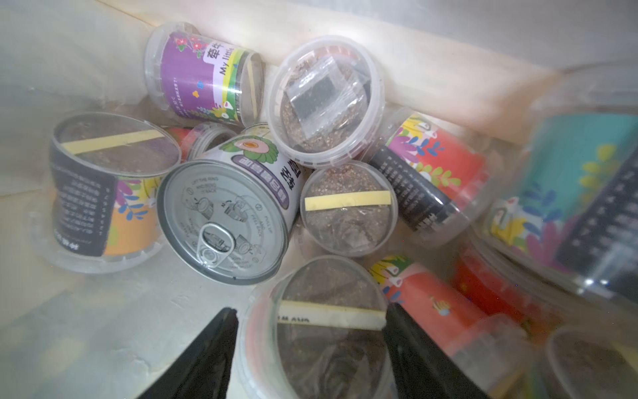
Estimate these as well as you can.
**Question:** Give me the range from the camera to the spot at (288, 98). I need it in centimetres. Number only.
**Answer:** 14.1

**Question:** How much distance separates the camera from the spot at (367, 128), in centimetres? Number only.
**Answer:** 12.9

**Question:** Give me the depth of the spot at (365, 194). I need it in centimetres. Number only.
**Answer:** 13.3

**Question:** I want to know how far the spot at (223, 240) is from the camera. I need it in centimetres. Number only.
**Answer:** 13.7

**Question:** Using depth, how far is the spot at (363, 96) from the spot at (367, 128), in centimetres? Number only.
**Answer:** 1.9

